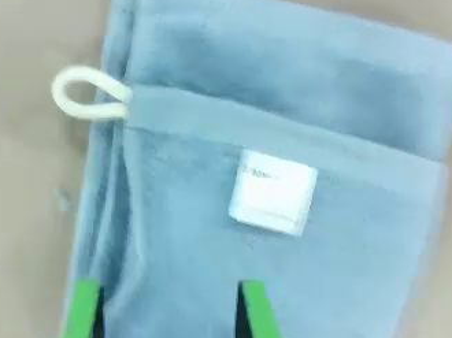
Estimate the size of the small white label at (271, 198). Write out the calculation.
True size ≈ 3.1 cm
Edges: (264, 227), (281, 158)
Size in pixels = √((281 − 264)² + (227 − 158)²) = 71 px
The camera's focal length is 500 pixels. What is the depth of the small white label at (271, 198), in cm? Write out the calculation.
Distance = focal length × true size ÷ size in pixels = 500 × 3.1 ÷ 71 = 21.8 cm
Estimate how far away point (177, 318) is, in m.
0.22
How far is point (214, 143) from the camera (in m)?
0.21
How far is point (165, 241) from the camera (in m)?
0.22
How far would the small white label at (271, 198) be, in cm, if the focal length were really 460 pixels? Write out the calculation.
Distance = focal length × true size ÷ size in pixels = 460 × 3.1 ÷ 71 = 20.1 cm
